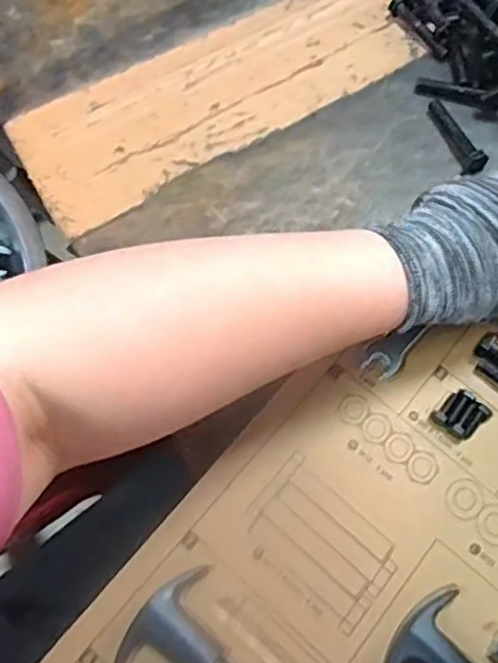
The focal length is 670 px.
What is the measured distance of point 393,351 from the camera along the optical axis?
0.376 m

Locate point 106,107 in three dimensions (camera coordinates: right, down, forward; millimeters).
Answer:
(-99, -159, 476)

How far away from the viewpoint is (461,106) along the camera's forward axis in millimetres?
448

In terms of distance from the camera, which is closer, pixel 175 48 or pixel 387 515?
pixel 387 515

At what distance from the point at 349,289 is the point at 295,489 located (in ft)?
0.410

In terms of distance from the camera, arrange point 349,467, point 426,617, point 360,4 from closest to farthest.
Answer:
point 426,617 → point 349,467 → point 360,4

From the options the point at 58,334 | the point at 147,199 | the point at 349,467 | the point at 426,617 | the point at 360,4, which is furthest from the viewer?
the point at 360,4

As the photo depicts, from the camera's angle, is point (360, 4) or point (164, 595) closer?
point (164, 595)

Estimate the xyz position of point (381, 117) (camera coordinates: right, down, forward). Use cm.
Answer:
(9.4, -15.2, 45.5)

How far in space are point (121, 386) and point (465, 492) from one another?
20.5cm

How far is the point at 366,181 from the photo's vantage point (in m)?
0.442

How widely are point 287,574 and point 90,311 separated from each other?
18.3 centimetres

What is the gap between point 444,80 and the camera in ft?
1.496

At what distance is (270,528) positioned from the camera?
1.182ft

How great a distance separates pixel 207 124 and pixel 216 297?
0.238 metres

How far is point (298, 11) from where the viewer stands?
19.47 inches

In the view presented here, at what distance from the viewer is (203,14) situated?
0.499 m

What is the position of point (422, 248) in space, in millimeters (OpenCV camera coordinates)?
(84, -40, 314)

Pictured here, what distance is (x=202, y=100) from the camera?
47.1 cm

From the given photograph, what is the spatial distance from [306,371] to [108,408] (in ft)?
0.501

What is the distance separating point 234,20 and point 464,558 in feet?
1.324

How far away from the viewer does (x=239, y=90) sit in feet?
1.549

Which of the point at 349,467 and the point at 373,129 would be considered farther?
the point at 373,129
